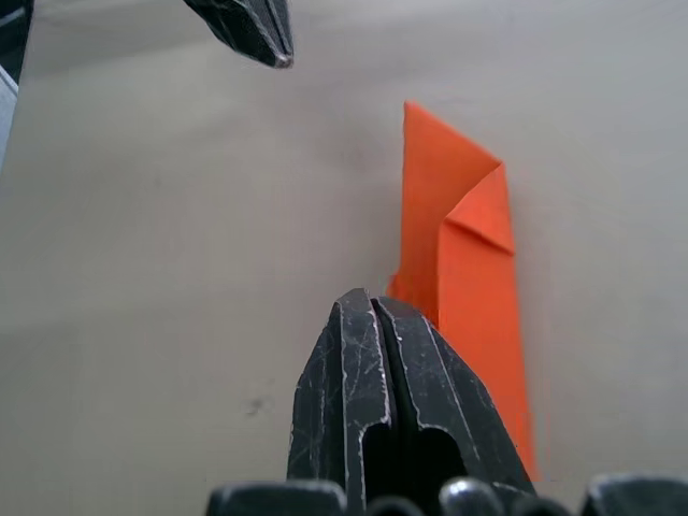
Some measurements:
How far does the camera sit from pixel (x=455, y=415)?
Approximately 6.1 centimetres
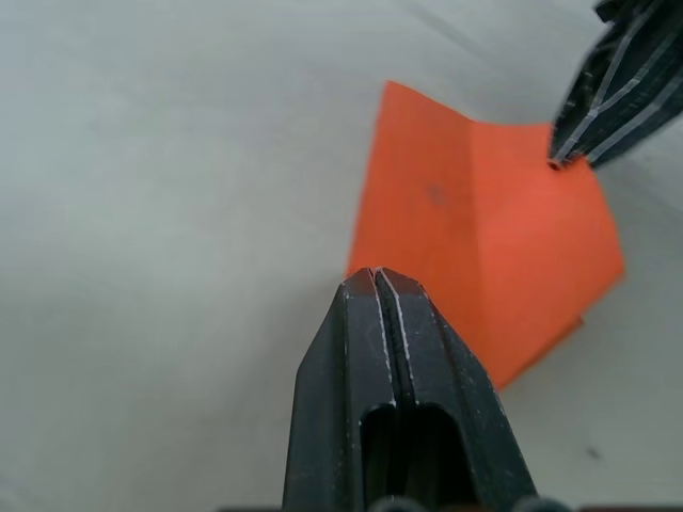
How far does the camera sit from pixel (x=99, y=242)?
Approximately 9.8 centimetres
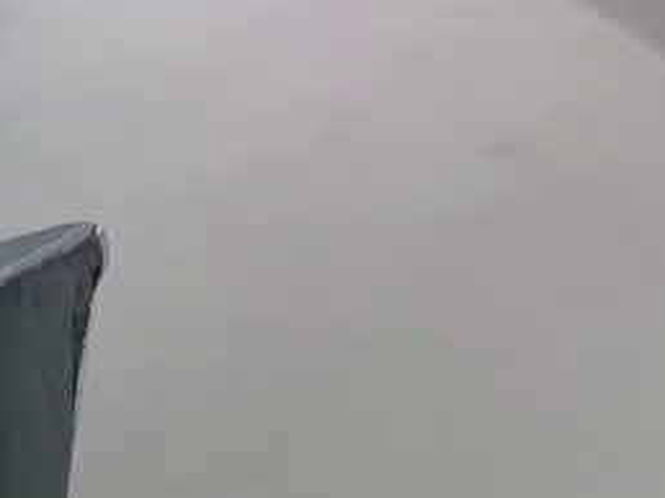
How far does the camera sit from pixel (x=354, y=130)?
Approximately 28.7 centimetres
